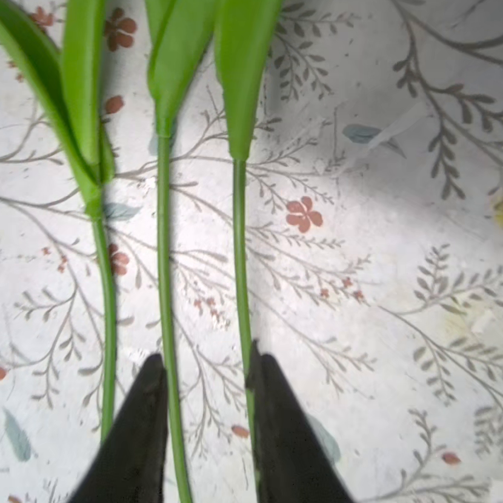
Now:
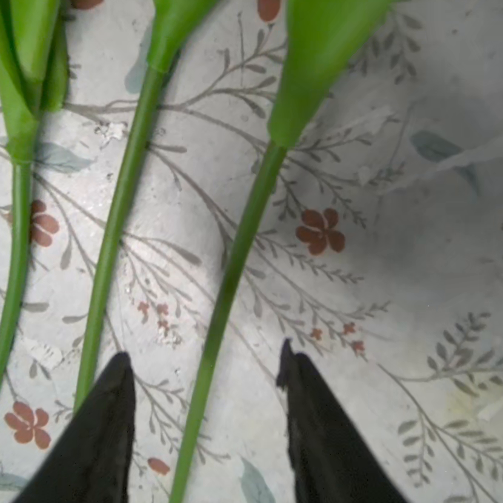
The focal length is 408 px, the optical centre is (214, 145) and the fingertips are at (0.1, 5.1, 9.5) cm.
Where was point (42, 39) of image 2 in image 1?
[93, 137]
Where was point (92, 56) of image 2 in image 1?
[125, 139]
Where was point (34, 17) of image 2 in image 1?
[86, 126]
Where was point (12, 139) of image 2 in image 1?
[87, 205]
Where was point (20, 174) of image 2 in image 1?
[97, 228]
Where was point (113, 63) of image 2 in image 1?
[138, 140]
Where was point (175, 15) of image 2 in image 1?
[166, 100]
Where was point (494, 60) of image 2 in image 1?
[380, 64]
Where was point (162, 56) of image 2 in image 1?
[165, 127]
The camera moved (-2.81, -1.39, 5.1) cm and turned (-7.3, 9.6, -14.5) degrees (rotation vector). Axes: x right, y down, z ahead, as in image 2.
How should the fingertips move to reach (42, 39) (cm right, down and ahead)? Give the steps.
In image 1: (93, 137)
Lens distortion: small
Corrected for the turn = (93, 137) rotated by (7.3, -9.6, 14.5) degrees = (25, 41)
Parallax in x = 25 - 42 = -17 px
Pixels from centre = 25 - 214 = -189 px
Depth = (focal length * move right - pixels from centre * move ahead) / parallax = (408 * (-2.81) - (-189) * 5.1) / (-17) = (-1146.48 - (-963.9)) / (-17) = -182.58 / (-17) = 10.7 cm
Right of the camera ~ -4.5 cm
Down from the camera ~ -2.6 cm
From the fingertips = (right, down, depth) - fingertips = (-4.5, -2.6, 10.7) - (0.1, 5.1, 9.5) = (-4.6, -7.7, 1.2) cm
Between the fingers? no
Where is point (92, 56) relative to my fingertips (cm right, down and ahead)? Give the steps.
In image 1: (125, 139)
Lens distortion: small
Corrected for the turn = (125, 139) rotated by (7.3, -9.6, 14.5) degrees = (60, 53)
Parallax in x = 60 - 92 = -32 px
Pixels from centre = 60 - 214 = -154 px
Depth = (focal length * move right - pixels from centre * move ahead) / parallax = (408 * (-2.81) - (-154) * 5.1) / (-32) = (-1146.48 - (-785.4)) / (-32) = -361.08 / (-32) = 11.3 cm
Right of the camera ~ -3.4 cm
Down from the camera ~ -2.3 cm
From the fingertips = (right, down, depth) - fingertips = (-3.4, -2.3, 11.3) - (0.1, 5.1, 9.5) = (-3.5, -7.4, 1.8) cm
Between the fingers? no
